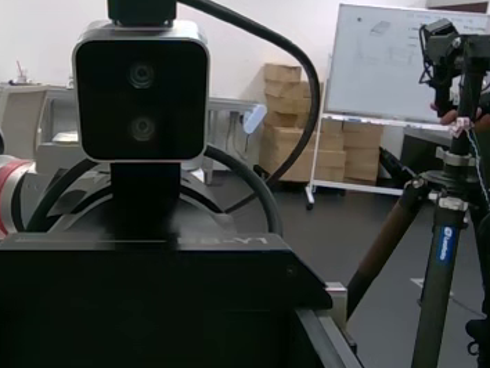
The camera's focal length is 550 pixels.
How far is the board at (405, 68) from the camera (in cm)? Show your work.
Actual span ≈ 86.9 cm
Opposite edges: (400, 121), (412, 9)
Span in pixels = sqrt((412 - 400)^2 + (121 - 9)^2) = 113 px
Distance from the camera = focal length * actual span / span in pixels = 550 * 86.9 / 113 = 423.0 cm
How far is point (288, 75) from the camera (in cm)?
504.9
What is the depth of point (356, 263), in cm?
348.3
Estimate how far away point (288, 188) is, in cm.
523.9
